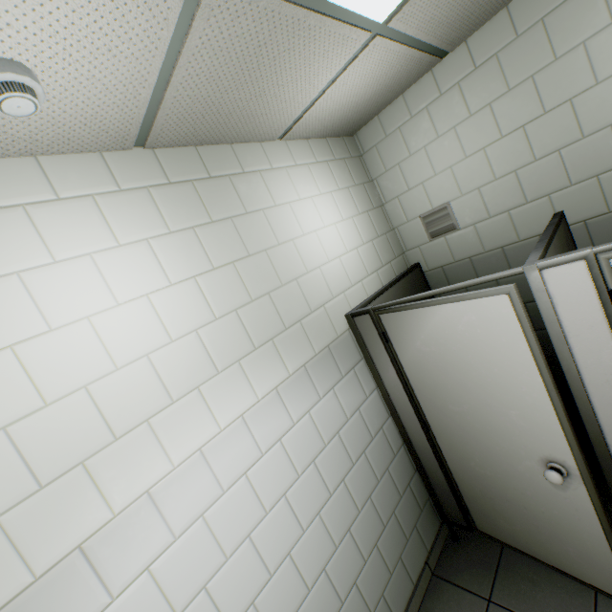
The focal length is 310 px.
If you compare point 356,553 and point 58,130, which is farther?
point 356,553

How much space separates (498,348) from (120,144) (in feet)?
6.68

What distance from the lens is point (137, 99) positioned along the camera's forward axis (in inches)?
48.6

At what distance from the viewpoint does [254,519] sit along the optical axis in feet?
4.98

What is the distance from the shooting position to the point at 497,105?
6.93ft

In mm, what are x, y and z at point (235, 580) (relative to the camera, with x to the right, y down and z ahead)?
(-323, 1262, 1404)

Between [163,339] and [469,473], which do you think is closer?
[163,339]

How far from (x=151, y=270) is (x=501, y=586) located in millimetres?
2865

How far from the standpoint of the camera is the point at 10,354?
43.2 inches

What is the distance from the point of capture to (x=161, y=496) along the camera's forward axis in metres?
1.29

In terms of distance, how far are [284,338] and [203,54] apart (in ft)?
4.51

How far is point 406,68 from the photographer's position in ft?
6.74

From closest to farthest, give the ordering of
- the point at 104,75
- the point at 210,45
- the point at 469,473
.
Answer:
1. the point at 104,75
2. the point at 210,45
3. the point at 469,473

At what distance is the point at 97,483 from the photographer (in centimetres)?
117

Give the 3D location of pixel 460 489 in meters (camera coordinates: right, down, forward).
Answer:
(1.07, 1.27, 2.12)

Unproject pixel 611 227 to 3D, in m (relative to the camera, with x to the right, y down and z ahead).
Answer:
(1.98, -0.51, 1.99)

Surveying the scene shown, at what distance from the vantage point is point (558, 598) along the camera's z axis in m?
1.80

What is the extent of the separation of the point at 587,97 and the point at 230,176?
2.20 m

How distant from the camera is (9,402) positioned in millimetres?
1068

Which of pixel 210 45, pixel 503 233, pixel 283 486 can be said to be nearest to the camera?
pixel 210 45

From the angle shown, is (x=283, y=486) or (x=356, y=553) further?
(x=356, y=553)

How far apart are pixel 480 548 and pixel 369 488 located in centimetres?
104

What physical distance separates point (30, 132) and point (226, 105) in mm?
823
